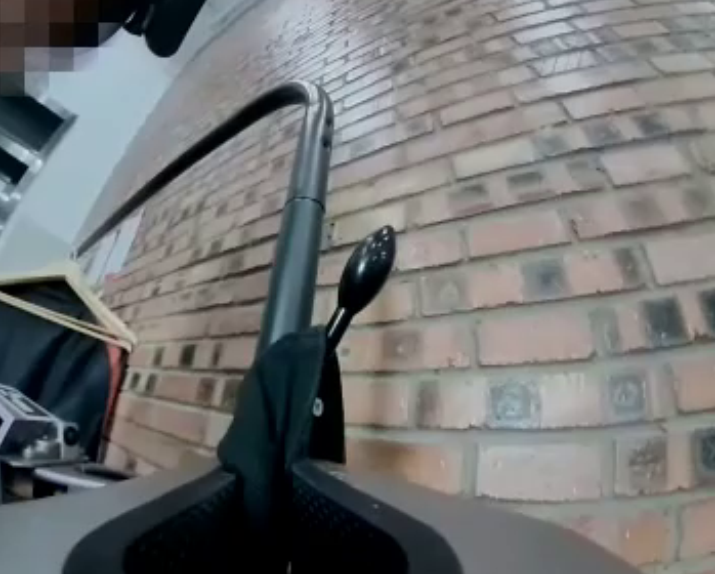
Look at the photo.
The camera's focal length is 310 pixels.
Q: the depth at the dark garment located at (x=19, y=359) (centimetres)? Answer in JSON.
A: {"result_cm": 41.2}
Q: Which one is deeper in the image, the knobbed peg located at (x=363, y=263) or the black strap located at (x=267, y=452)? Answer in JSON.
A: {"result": "knobbed peg"}
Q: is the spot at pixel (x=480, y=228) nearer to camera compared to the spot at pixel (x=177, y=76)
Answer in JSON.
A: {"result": true}
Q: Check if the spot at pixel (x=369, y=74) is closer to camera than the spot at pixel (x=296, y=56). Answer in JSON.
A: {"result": true}
